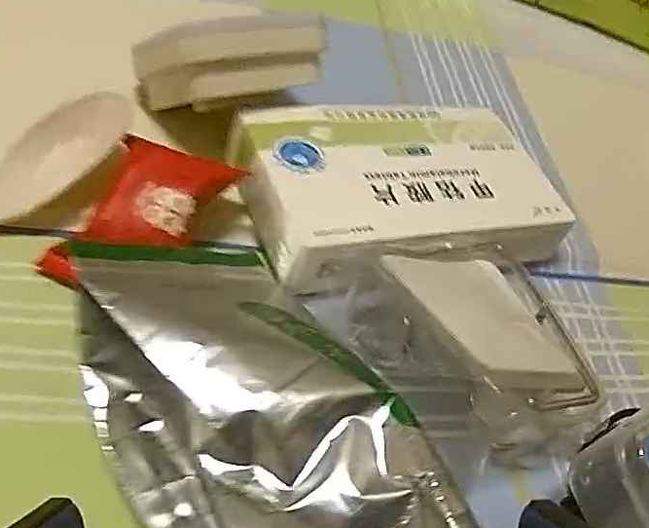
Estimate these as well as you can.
Input: Depth check: which is nearer the camera, point (576, 263) or point (382, 455)?
Output: point (382, 455)
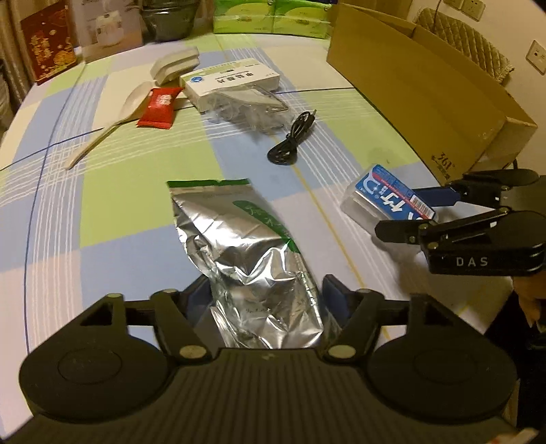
Input: Depth check: which is nearer the camera, point (102, 405) or point (180, 148)?
Output: point (102, 405)
